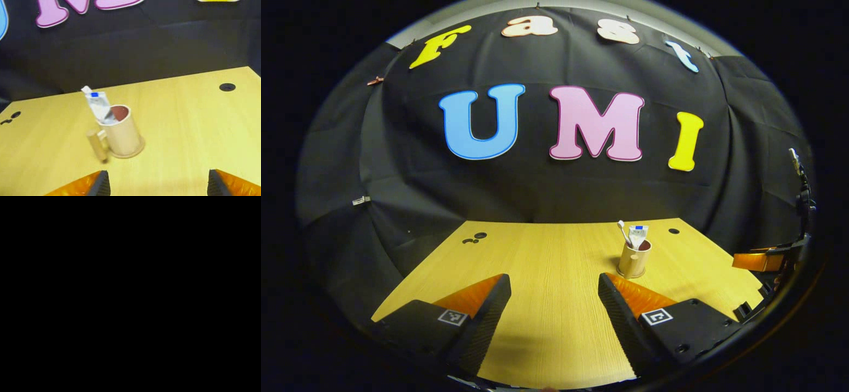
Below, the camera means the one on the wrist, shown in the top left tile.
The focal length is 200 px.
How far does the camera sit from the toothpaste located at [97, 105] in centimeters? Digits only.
38.8
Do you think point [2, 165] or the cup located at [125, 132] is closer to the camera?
cup located at [125, 132]
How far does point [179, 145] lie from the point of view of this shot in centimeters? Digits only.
42.6
